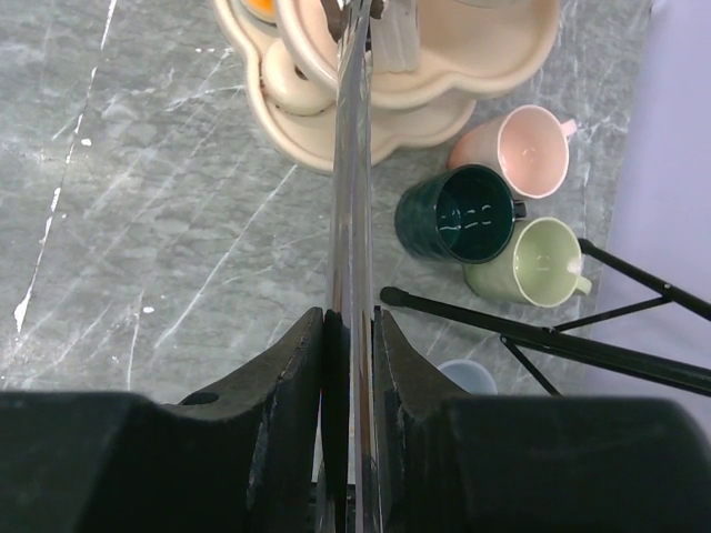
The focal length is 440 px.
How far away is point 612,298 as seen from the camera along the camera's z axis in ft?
1.902

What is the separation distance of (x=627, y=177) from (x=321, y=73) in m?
0.500

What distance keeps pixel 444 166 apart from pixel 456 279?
124mm

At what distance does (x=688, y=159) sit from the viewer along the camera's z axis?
0.542 metres

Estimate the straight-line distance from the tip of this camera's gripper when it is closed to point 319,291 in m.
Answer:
0.274

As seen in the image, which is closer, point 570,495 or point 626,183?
point 570,495

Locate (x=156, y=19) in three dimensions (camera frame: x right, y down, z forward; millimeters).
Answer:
(-174, -205, 363)

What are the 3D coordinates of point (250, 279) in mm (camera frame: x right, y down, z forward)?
(-102, 14, 396)

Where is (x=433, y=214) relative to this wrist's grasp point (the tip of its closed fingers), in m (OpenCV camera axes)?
(0.065, -0.060, 0.222)

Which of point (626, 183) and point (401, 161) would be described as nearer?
point (401, 161)

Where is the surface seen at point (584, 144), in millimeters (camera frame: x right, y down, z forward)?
(284, -153, 557)

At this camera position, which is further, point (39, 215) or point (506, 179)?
point (506, 179)

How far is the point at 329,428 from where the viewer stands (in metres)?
0.121

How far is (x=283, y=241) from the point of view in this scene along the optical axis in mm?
407

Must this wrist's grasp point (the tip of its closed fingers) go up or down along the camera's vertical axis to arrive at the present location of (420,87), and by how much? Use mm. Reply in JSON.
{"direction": "up", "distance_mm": 139}

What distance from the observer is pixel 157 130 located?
36.5 centimetres

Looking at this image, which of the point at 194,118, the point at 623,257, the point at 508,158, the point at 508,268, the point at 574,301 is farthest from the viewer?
the point at 623,257

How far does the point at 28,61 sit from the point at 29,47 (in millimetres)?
11

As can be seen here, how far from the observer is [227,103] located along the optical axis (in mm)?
386

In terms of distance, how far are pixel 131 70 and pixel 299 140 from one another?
147 mm

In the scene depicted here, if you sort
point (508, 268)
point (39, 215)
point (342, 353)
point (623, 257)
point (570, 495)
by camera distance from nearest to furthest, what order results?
1. point (570, 495)
2. point (342, 353)
3. point (39, 215)
4. point (508, 268)
5. point (623, 257)

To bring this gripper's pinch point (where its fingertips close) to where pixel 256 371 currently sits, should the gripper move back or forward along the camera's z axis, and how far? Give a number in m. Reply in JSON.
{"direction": "back", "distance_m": 0.059}

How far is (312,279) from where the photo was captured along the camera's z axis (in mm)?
418

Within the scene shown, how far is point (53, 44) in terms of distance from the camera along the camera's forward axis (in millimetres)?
336

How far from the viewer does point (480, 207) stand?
433mm

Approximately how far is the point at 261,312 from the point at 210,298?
47mm
